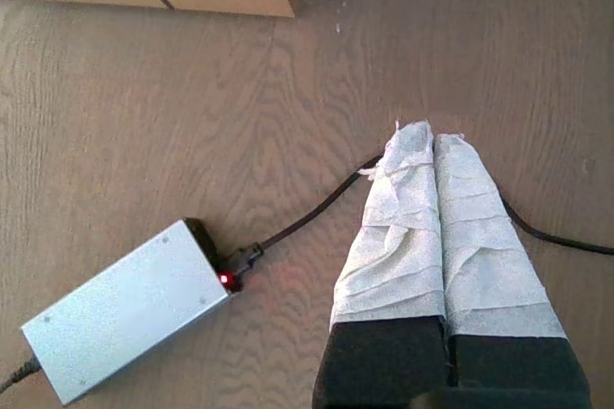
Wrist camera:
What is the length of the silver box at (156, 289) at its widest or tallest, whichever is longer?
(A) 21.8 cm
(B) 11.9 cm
A

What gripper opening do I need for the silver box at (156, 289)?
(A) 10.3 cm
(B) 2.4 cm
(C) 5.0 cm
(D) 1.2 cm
A

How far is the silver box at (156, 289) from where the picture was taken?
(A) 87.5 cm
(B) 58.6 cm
B

